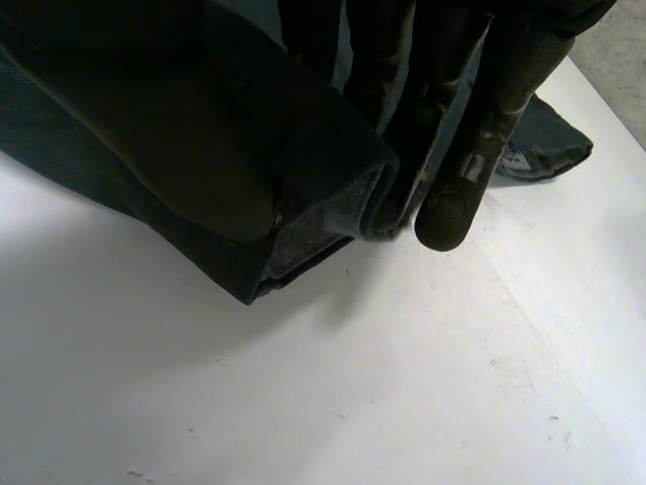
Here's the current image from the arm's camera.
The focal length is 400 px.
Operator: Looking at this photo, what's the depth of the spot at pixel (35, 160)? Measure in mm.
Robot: 124mm
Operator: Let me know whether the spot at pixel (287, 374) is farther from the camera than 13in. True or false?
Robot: false
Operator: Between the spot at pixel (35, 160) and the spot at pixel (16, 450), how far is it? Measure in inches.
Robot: 3in
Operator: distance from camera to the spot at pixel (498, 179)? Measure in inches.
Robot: 11in
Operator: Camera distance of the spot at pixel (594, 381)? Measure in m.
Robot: 0.23m
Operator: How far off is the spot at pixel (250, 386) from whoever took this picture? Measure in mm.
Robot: 130mm
